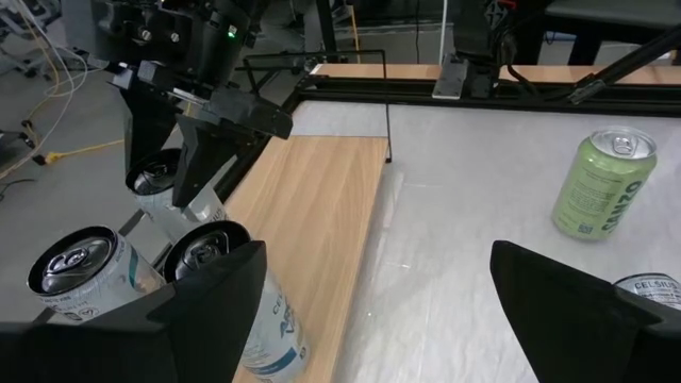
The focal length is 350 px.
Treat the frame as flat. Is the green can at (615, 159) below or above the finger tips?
Above

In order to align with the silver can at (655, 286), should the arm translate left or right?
Right

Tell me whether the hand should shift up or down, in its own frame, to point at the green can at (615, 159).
Down

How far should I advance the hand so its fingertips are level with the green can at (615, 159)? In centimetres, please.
About 22.2 centimetres

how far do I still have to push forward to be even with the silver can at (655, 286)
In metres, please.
About 0.156 metres

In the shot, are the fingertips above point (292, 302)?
Yes

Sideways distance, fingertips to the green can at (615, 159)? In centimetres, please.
Right 24.9 centimetres

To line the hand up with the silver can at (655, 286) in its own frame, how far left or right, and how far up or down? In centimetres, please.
Right 26.1 centimetres and down 12.1 centimetres

